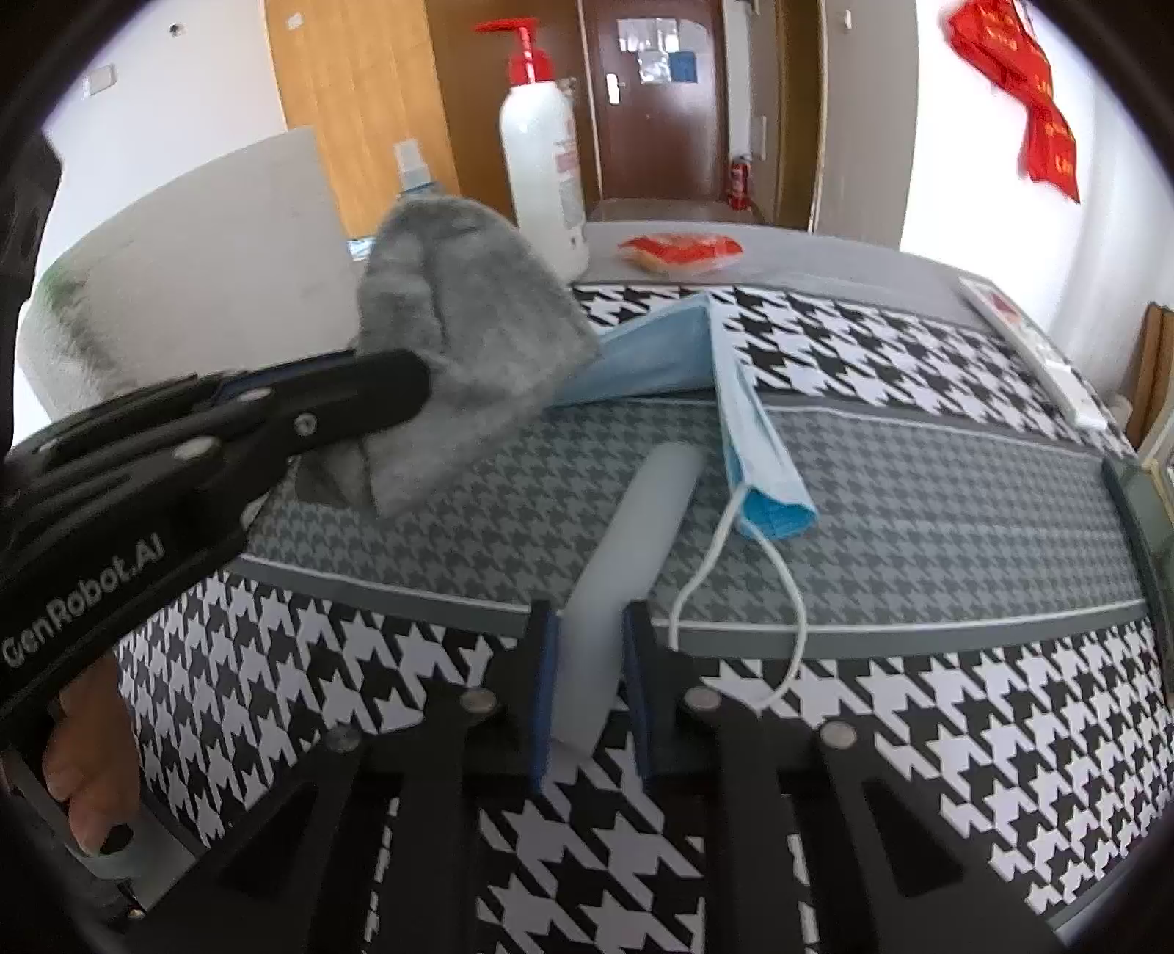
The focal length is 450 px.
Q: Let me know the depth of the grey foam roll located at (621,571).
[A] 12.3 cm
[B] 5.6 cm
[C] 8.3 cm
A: [A] 12.3 cm
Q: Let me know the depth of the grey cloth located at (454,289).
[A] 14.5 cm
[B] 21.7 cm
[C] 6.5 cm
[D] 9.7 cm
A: [D] 9.7 cm
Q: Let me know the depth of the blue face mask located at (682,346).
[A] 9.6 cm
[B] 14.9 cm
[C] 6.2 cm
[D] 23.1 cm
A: [B] 14.9 cm
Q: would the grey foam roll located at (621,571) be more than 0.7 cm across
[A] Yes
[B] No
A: [A] Yes
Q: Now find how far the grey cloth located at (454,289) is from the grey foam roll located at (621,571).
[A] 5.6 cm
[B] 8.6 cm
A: [B] 8.6 cm
